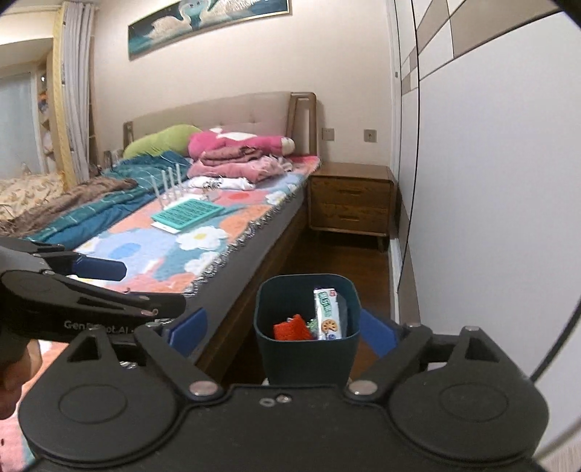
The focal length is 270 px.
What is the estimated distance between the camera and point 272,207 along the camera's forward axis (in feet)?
3.434

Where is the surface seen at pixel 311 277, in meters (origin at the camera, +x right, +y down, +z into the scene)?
(0.059, 0.073, 0.662)

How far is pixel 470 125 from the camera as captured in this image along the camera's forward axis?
1.131ft

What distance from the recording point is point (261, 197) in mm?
1108

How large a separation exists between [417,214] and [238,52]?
1684mm

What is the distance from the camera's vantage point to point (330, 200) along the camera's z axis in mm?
1530

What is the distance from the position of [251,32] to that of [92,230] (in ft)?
5.454

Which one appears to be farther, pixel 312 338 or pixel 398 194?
pixel 398 194

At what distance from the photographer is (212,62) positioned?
163.7 centimetres

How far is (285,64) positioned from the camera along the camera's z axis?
153.7 centimetres

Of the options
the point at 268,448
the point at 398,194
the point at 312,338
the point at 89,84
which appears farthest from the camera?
the point at 89,84

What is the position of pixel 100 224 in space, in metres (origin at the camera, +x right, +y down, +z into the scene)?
(-0.758, -0.093, 0.907)

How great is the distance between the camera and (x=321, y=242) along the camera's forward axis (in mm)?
1717

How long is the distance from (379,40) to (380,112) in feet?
1.695

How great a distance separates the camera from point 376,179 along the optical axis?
1.401 metres

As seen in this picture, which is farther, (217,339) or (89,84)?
(89,84)

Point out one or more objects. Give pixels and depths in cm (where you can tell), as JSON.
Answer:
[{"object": "dark teal trash bin", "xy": [309, 349], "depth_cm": 47.4}, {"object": "green pillow", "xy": [163, 140], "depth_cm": 166.6}, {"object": "red foam net", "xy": [292, 328]}]

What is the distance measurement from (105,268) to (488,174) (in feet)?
1.504
